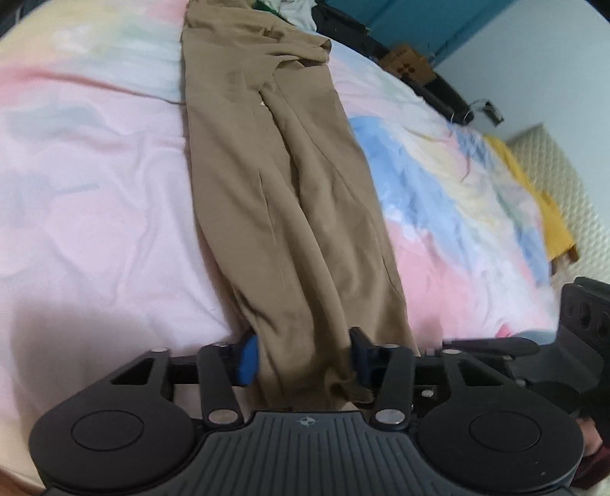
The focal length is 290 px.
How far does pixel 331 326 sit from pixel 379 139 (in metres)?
0.397

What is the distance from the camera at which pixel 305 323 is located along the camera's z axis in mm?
159

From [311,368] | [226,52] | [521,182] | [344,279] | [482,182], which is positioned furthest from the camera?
[521,182]

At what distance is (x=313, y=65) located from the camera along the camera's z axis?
383 millimetres

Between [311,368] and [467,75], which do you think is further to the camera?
[467,75]

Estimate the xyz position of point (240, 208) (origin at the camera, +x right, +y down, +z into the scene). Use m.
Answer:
(-0.043, -0.039, 0.181)

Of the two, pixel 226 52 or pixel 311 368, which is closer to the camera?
pixel 311 368

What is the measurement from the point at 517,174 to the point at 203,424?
5.327 ft

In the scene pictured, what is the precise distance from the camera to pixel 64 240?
12.0 centimetres

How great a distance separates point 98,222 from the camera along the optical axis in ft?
0.449

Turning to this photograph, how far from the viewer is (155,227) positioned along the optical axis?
15.9 centimetres

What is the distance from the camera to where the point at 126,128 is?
6.69 inches

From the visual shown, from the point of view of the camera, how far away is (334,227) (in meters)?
0.218

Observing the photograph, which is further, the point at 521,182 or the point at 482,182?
the point at 521,182

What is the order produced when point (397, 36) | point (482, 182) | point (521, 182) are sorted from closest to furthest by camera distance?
1. point (482, 182)
2. point (521, 182)
3. point (397, 36)

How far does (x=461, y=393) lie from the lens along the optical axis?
65 millimetres

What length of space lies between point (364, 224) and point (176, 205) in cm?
14.5

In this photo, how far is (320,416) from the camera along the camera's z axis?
64 mm

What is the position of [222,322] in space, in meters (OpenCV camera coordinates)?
(-0.049, 0.031, 0.161)

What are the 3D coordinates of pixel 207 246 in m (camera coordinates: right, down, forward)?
(-0.064, -0.014, 0.176)

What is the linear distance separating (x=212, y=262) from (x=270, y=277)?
0.041 metres

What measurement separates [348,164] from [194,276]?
0.634 feet

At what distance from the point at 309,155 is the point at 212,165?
3.69 inches
